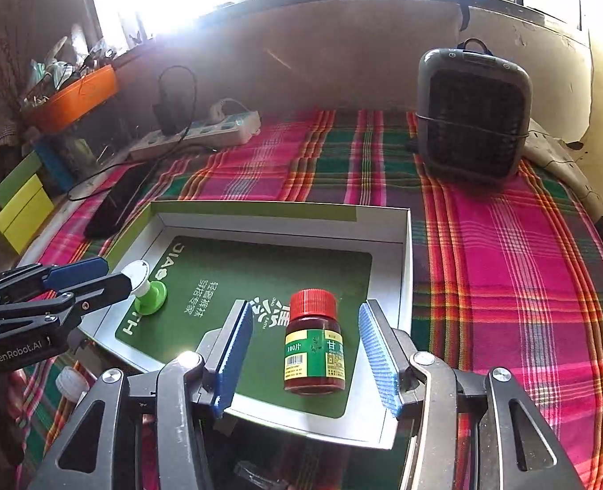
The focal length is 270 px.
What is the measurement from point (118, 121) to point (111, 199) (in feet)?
1.076

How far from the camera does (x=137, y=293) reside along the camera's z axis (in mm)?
180

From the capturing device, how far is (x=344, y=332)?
163 mm

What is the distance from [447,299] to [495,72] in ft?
0.655

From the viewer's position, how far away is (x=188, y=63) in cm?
40.5

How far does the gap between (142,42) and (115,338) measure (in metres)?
0.579

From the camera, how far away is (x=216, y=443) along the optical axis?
11.8cm

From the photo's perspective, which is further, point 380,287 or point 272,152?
point 272,152

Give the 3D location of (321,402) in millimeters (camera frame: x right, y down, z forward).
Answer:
(11, 89, 136)

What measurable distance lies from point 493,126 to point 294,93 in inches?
13.03

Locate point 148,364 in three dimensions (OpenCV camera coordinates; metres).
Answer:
(-0.112, 0.088, 0.163)

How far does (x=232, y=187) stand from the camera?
0.297 m

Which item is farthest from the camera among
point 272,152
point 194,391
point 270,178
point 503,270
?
point 272,152

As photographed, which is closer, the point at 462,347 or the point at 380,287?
the point at 462,347

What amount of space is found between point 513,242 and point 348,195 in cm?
16.4

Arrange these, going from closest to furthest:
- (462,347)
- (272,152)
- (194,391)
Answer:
(194,391) < (462,347) < (272,152)

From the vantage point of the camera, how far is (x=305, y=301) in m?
0.151

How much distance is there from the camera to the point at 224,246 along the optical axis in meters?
0.233

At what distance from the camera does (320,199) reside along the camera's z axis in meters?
0.259

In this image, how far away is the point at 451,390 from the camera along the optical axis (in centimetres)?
6.1

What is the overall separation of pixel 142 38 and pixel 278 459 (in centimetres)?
70.1

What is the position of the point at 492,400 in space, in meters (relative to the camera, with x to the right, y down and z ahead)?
(0.054, 0.045, 0.054)

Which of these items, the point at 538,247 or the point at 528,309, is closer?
the point at 528,309
